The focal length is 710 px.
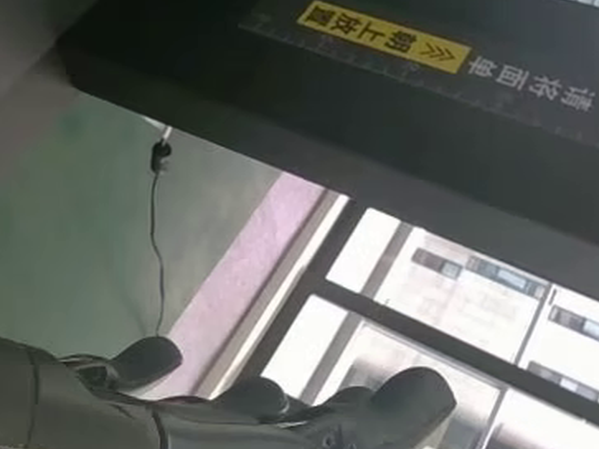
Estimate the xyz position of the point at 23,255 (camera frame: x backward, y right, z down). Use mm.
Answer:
(-414, -164, 18)

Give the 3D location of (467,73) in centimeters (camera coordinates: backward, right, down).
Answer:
(-31.3, 7.3, -6.6)

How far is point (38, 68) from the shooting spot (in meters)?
0.35

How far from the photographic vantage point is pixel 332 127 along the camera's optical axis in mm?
306

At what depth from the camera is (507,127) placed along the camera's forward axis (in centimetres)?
29.4

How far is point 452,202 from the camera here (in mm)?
287

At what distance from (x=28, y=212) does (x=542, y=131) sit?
0.28 meters

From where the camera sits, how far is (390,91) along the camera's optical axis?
12.33 inches

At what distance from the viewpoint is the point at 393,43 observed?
1.080 ft

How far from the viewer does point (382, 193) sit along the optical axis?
0.31m

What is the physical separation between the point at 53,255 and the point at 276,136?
19.8cm

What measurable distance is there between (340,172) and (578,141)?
0.10 m

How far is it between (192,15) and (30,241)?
16.7 cm

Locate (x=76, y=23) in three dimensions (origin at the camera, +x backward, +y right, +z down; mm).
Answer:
(-362, -116, -104)

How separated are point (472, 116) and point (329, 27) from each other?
0.09 m

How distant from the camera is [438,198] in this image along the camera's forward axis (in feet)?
0.95

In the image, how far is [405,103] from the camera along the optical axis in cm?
30.8

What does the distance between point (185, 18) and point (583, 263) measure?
21.9 cm
